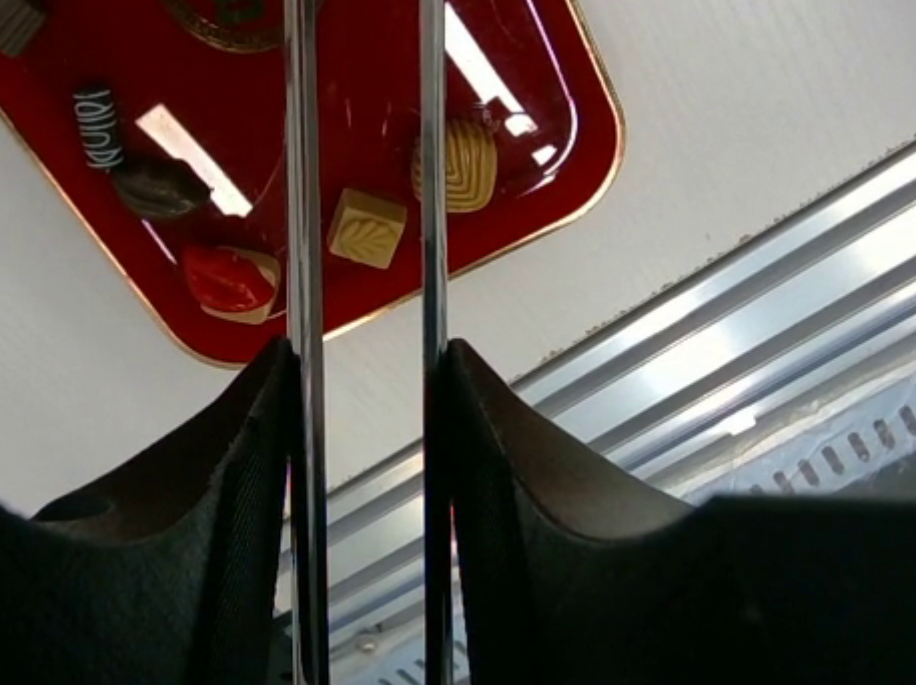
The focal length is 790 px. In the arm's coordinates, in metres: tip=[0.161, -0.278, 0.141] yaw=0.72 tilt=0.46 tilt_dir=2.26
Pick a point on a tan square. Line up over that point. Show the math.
Tan square: pixel (367, 229)
Spot straight below the gripper: (362, 163)
Offset right in the image ≈ 0.002 m
Offset up in the image ≈ -0.019 m
Image right, in the arm's axes = (cos(yaw), sin(yaw)) = (cos(0.72), sin(0.72)) = (0.752, 0.659)
Image up, in the arm's axes = (-sin(yaw), cos(yaw)) = (-0.659, 0.752)
Move = offset right * image right + offset up * image up = 0.002 * (0.752, 0.659) + (-0.019) * (-0.659, 0.752) = (0.014, -0.013) m
Target = tip + move = (0.161, -0.278) + (0.014, -0.013) = (0.175, -0.291) m
Distance to move = sqrt(0.014^2 + (-0.013)^2) = 0.019 m
Already lined up (within 0.02 m)? 0.019 < 0.02, so yes
